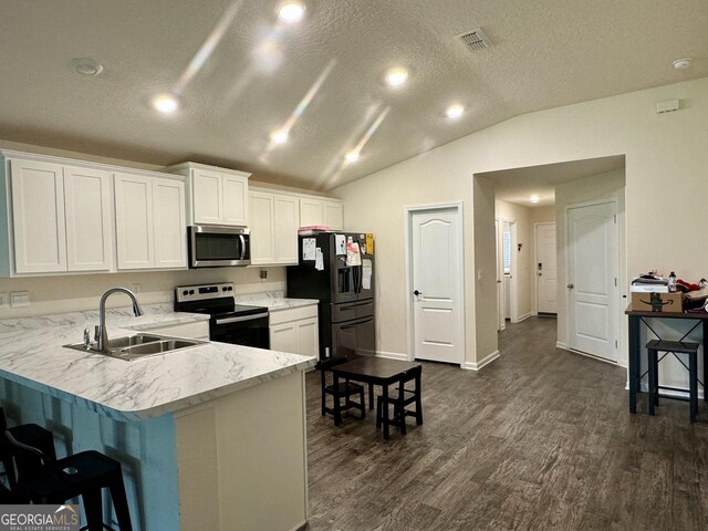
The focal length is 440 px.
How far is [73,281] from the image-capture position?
3682 mm

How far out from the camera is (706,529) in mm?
2137

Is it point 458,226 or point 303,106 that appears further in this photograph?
point 458,226

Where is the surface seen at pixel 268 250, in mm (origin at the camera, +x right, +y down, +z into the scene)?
(-980, -171, 5062)

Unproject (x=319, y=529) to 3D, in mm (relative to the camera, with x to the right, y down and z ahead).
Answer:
(-175, 1325, 2225)

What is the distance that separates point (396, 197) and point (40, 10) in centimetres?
409

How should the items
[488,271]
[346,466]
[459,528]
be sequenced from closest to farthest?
[459,528], [346,466], [488,271]

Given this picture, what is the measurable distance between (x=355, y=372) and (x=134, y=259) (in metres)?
2.10

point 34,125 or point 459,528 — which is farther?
point 34,125

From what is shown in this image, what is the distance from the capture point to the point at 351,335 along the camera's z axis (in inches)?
216

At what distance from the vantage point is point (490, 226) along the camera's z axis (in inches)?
222

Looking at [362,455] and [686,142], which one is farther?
[686,142]

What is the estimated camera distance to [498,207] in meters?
7.83

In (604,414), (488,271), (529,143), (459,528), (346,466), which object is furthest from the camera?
(488,271)

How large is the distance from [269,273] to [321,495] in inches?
129

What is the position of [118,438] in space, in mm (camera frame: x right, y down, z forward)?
(-1016, 749, 1915)

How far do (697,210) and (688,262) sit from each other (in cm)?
46

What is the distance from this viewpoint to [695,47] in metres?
3.33

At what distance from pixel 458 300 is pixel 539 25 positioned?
3054mm

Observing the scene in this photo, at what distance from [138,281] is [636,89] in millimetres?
4924

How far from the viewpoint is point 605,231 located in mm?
5379

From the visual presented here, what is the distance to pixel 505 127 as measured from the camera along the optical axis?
4848mm

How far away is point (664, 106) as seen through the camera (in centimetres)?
400
